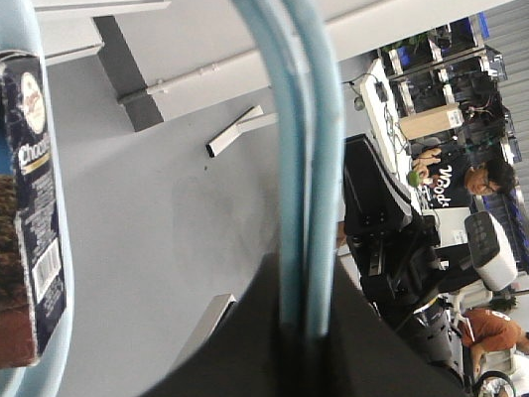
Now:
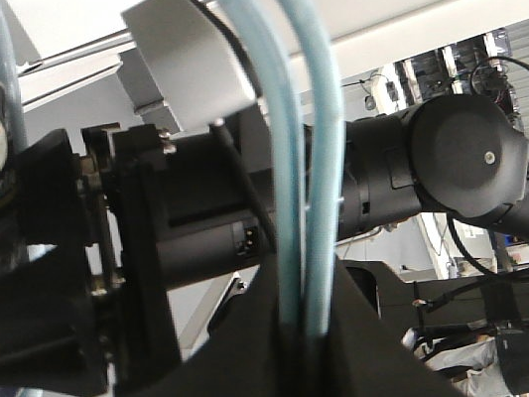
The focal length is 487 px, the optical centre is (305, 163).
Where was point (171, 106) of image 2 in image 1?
moved
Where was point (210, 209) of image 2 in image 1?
moved
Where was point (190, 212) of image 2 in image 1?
moved
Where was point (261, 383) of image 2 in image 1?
on the gripper
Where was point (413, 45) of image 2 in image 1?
[398, 29]
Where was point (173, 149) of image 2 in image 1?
moved
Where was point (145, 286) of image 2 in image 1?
moved
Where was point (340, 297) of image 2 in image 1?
on the gripper
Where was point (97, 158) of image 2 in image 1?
moved
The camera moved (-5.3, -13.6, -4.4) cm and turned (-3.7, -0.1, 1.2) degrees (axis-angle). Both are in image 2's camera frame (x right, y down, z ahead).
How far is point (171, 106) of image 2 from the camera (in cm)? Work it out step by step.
Match in image 1: it moved, so can't triangulate
Depth by eye ≈ 17.3 cm
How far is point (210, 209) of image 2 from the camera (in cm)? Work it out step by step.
Match in image 1: it moved, so can't triangulate
Depth by eye ≈ 20.2 cm
